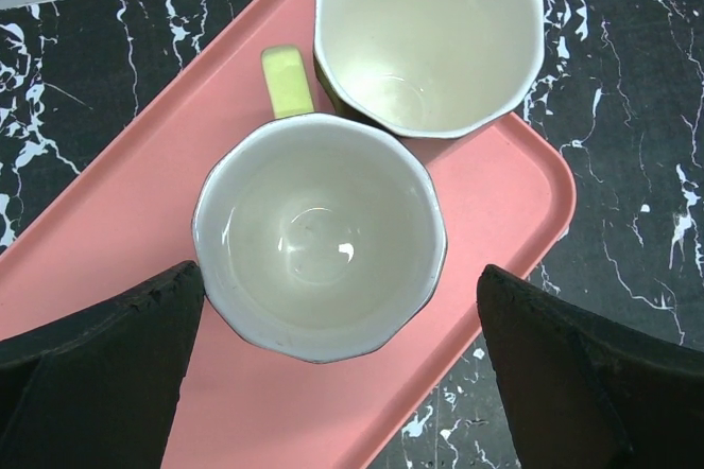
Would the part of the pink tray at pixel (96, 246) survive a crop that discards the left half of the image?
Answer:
no
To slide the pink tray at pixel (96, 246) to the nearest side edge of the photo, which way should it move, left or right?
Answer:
left
